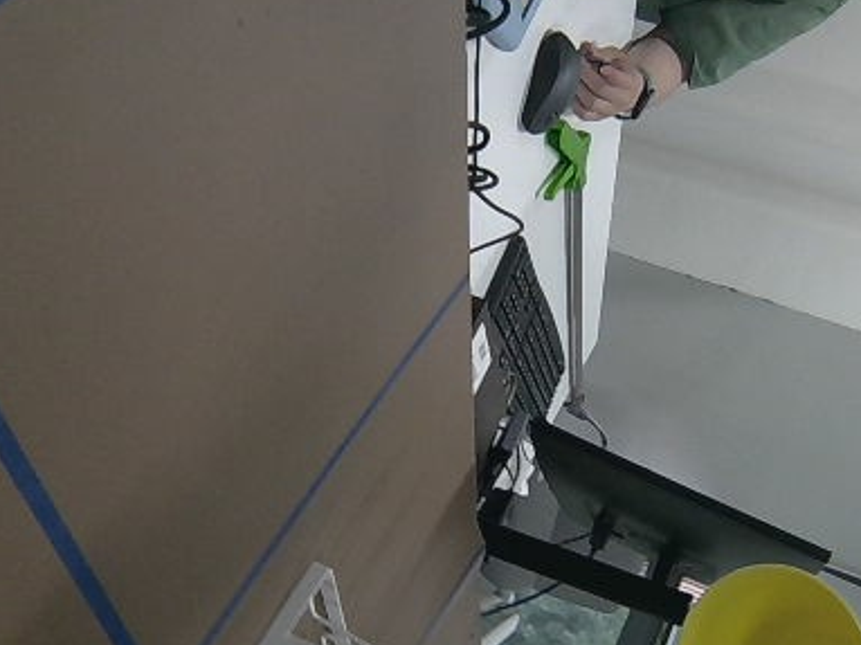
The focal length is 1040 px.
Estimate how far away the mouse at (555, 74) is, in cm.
109.2
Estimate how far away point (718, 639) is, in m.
0.588
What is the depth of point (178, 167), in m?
0.443
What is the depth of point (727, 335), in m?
2.503
